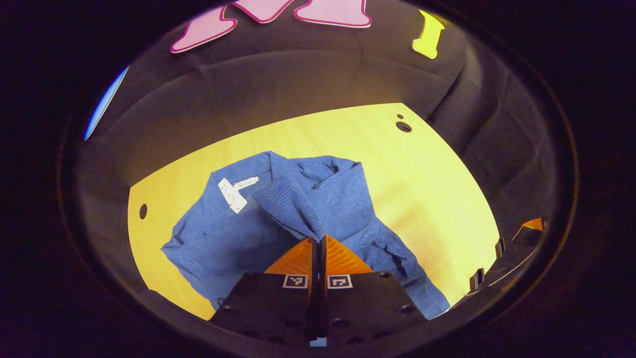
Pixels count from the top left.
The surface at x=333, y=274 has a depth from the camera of 8.2 cm.
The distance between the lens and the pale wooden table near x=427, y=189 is 32.7 cm.
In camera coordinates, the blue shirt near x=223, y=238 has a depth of 24.2 cm.
